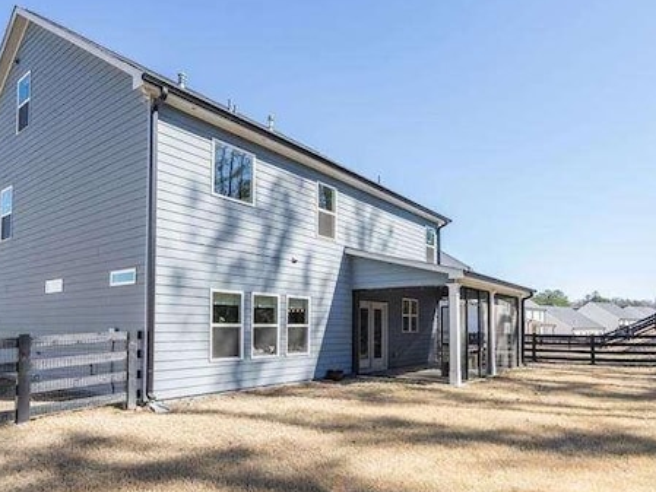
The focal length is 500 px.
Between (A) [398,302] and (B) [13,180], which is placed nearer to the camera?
(B) [13,180]

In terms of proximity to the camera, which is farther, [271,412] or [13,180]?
[13,180]

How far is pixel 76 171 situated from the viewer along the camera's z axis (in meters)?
11.1

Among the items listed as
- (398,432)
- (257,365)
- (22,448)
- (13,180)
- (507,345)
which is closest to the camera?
(22,448)

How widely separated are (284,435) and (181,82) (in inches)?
343

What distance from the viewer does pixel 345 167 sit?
47.3 ft

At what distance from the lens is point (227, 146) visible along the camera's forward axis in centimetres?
1094

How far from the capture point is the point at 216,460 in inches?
230

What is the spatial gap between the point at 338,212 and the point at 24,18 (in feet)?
31.6

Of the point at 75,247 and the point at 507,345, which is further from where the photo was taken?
the point at 507,345

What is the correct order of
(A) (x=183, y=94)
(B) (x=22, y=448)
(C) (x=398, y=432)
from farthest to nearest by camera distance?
1. (A) (x=183, y=94)
2. (C) (x=398, y=432)
3. (B) (x=22, y=448)

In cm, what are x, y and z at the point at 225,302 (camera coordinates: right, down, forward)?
(-218, 121, 1062)

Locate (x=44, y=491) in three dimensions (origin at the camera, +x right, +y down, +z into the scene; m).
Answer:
(-2.71, 2.34, 4.71)

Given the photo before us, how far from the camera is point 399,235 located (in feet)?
59.2

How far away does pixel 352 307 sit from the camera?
14703 mm

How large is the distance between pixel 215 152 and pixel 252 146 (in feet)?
3.89

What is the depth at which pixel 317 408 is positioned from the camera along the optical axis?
9.21 metres

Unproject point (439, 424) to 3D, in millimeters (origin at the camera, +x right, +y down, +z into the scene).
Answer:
(1772, 2860, 8162)

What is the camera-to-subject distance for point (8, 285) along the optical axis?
13.4 meters

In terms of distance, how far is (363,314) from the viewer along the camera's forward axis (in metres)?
15.6

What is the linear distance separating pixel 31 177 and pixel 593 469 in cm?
1335

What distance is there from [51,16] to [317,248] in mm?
8905

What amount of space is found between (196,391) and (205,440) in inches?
126
